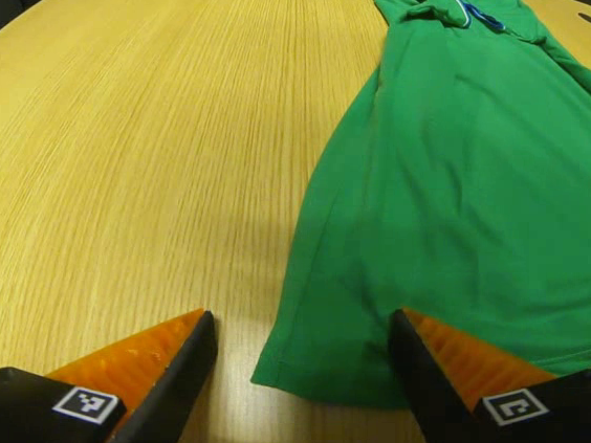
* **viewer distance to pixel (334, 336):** 5.1 in
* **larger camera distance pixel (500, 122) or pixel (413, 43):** pixel (413, 43)
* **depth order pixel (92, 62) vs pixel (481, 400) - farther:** pixel (92, 62)
